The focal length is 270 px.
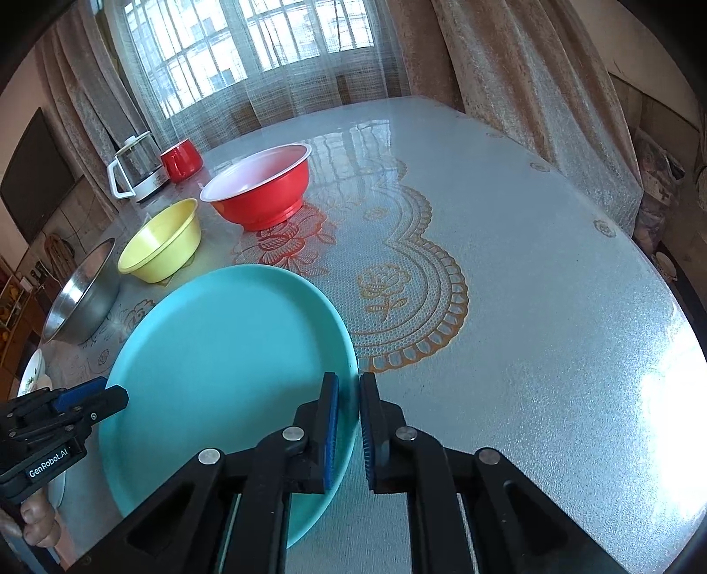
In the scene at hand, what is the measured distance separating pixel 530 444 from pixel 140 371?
25.8 centimetres

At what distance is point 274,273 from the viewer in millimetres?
178

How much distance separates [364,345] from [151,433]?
15.5 cm

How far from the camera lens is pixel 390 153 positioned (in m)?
0.301

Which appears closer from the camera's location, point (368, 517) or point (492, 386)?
point (368, 517)

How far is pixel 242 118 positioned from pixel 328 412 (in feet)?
3.756

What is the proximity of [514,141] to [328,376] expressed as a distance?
0.411 metres

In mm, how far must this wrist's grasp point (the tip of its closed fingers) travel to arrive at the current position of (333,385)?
23

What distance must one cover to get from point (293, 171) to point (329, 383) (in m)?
0.176

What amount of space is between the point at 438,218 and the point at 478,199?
52mm

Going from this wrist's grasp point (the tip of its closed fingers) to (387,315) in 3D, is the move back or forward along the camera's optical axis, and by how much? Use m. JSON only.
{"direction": "forward", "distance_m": 0.026}

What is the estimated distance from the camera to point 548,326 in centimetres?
12.6

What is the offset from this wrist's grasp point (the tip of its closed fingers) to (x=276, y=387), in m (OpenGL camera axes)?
(-0.039, -0.006, -0.009)

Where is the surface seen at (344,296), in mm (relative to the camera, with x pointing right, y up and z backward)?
(-2, 7, -171)

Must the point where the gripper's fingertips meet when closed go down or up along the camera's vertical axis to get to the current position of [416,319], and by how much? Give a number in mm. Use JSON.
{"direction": "up", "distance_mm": 30}

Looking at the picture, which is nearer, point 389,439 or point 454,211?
point 389,439

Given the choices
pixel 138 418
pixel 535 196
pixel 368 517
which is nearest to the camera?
pixel 368 517

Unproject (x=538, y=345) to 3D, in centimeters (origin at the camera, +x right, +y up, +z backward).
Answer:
(10.4, -2.0, -12.1)

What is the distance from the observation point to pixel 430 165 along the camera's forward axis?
263 millimetres

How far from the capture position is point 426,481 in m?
0.056

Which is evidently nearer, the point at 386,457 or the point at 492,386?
the point at 386,457

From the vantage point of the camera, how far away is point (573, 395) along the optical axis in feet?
0.322

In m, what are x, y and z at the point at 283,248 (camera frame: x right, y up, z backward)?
(-0.053, 0.050, -0.217)

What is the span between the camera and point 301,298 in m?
0.165

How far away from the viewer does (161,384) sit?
0.154 meters

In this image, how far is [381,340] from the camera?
0.146 meters

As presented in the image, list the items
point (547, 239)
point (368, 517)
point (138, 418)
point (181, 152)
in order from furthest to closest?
point (181, 152)
point (547, 239)
point (138, 418)
point (368, 517)
